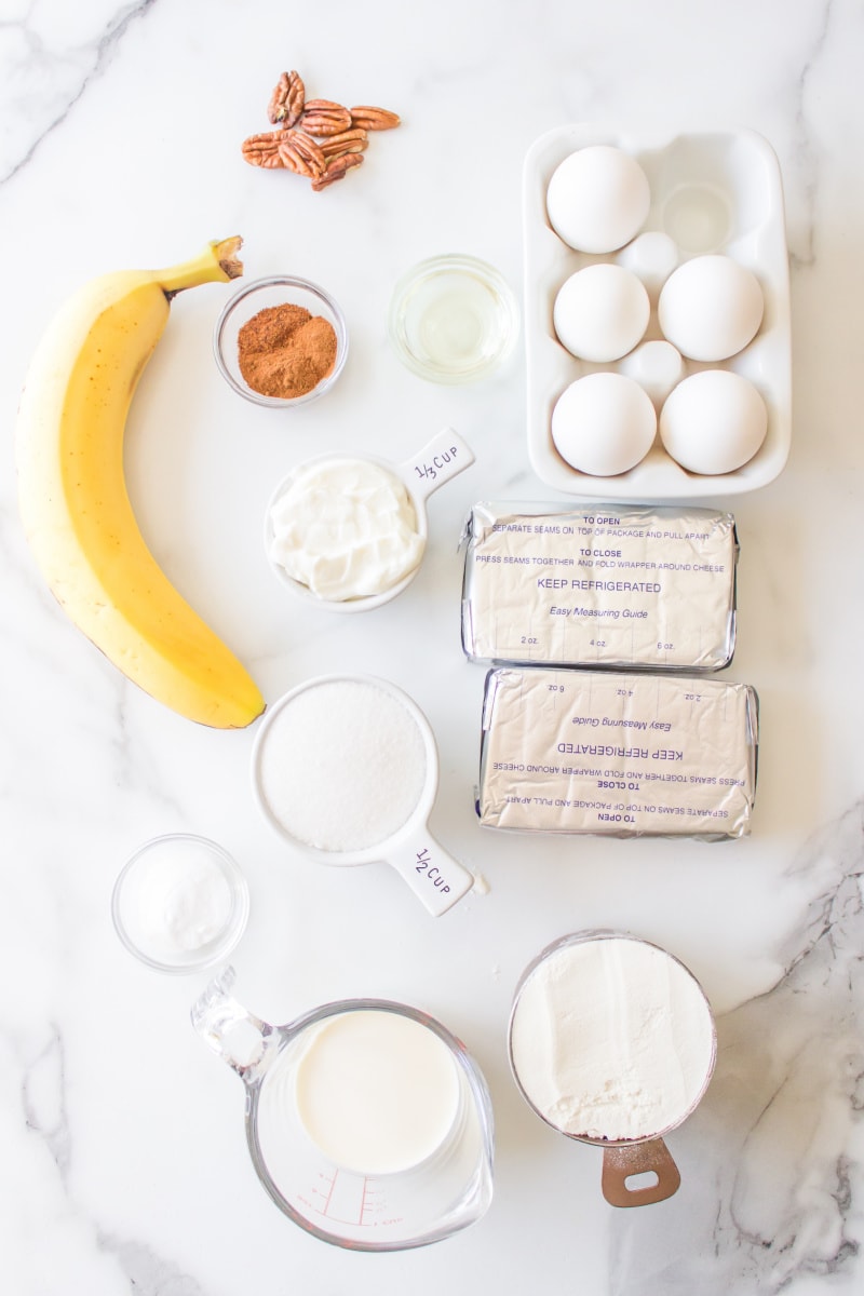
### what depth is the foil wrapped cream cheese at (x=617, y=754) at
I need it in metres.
0.555 m

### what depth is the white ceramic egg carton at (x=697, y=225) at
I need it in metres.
0.570 m

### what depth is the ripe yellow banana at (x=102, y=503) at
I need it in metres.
0.566 m

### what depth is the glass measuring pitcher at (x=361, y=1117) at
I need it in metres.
0.534 m

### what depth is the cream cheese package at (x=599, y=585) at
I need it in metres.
0.556 m

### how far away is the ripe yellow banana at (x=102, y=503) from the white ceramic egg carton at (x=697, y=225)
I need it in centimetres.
27.1 cm

